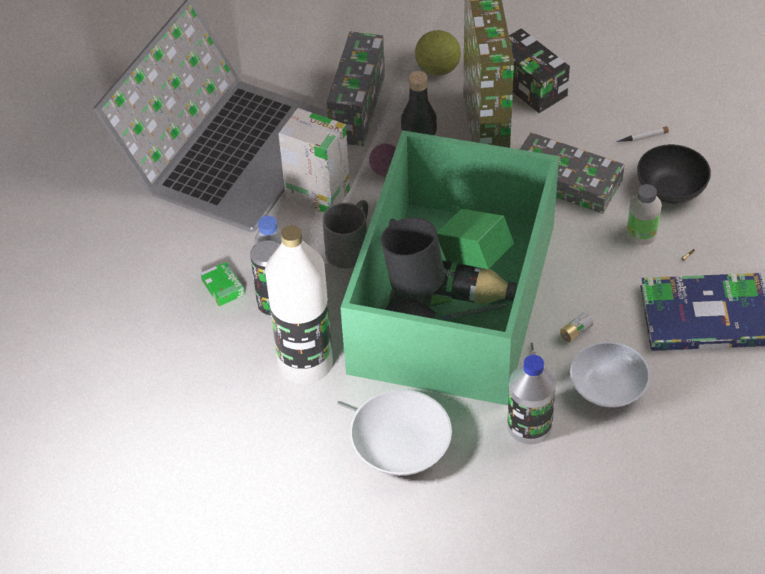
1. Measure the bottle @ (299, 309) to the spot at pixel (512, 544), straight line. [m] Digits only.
0.47
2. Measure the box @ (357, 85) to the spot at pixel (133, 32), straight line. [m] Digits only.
0.51
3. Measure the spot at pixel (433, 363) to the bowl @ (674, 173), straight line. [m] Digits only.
0.62
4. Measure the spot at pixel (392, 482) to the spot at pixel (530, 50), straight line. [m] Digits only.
0.90
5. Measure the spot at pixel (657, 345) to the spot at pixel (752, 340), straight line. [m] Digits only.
0.15
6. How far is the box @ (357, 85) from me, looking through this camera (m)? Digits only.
2.92
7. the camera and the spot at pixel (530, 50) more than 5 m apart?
no
